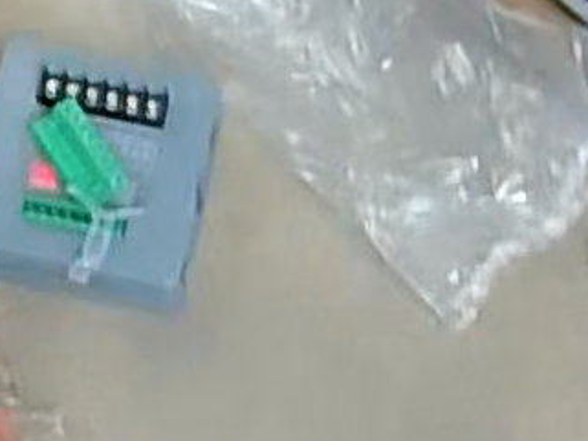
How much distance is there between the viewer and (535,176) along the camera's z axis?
1.719ft

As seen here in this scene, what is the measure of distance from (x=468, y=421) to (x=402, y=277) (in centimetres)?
6.4

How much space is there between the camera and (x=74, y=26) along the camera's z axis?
542mm

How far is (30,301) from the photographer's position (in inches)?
20.22

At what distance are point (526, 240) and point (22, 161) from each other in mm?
207

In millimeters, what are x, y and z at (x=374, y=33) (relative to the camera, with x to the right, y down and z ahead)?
(34, -80, 530)

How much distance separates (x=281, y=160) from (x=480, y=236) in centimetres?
8.9

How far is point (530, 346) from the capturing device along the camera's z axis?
52.7 centimetres

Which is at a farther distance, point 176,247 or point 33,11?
point 33,11

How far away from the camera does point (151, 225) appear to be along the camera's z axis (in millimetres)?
489

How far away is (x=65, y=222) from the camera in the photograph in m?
0.48

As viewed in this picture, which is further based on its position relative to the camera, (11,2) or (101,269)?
(11,2)

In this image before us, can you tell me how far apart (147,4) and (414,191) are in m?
0.14

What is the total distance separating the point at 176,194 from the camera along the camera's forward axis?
0.49m

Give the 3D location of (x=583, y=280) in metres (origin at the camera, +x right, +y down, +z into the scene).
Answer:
(0.120, 0.025, 0.534)

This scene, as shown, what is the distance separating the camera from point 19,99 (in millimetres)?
488

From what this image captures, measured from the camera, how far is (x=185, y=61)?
1.740 feet

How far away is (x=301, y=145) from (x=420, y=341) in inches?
3.77

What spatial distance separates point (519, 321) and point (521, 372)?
0.02 metres

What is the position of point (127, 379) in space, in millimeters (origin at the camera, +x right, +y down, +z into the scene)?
(-68, 65, 507)
